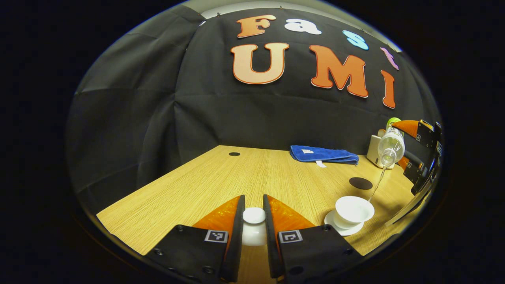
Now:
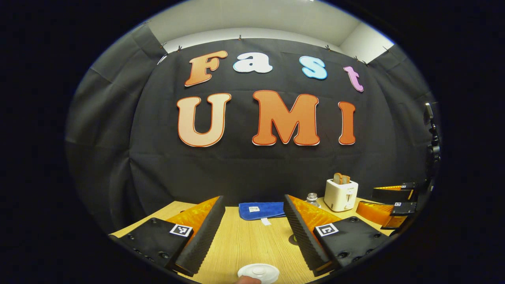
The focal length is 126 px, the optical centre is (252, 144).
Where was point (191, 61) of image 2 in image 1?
[238, 21]
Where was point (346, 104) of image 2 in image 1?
[387, 74]
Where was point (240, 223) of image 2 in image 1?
[296, 164]
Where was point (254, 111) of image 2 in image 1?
[311, 59]
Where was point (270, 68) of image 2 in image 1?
[319, 32]
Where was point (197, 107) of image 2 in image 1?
[254, 52]
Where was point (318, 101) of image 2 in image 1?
[365, 64]
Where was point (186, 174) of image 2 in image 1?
[239, 113]
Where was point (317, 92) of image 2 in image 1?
[362, 58]
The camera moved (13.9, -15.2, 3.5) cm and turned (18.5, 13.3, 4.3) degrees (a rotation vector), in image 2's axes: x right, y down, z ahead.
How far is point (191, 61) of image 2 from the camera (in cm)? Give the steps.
Same point in image 1: (238, 21)
Lens distortion: too large to triangulate
Depth by eye ≈ 60.6 cm
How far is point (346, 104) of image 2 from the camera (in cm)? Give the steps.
Same point in image 1: (387, 74)
Lens distortion: too large to triangulate
Depth by eye ≈ 57.0 cm
